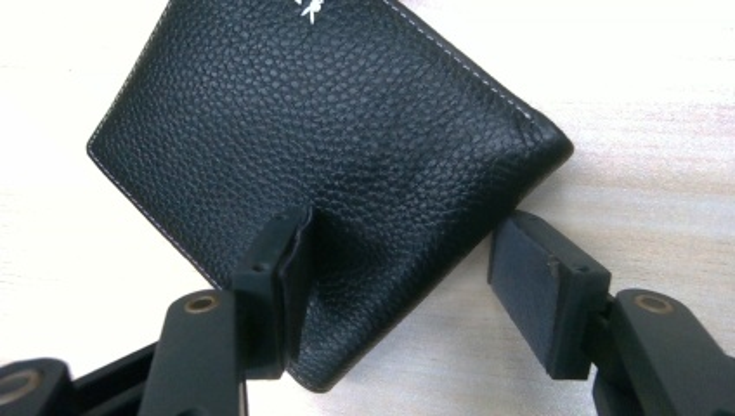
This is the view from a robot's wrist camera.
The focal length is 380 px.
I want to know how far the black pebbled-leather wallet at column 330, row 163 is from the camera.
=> Around 0.092 metres.
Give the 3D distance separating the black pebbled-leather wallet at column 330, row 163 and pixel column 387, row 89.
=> They're about 0.022 metres apart.
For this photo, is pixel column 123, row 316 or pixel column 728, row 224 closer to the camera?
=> It looks like pixel column 728, row 224 is nearer.
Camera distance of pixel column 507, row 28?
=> About 0.105 metres.
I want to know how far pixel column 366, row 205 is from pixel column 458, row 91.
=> I get 0.033 metres.
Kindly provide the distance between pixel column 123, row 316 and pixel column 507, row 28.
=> My estimate is 0.188 metres.
